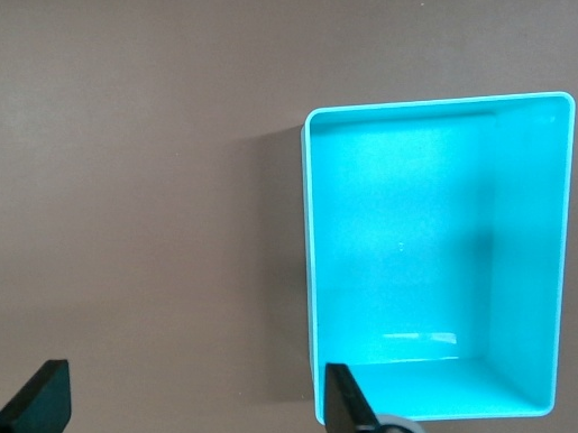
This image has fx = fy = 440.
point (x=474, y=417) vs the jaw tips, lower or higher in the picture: lower
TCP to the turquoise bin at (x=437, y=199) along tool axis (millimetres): 340
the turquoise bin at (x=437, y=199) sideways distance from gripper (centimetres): right 25.4
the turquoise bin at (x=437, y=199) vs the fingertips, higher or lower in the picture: higher
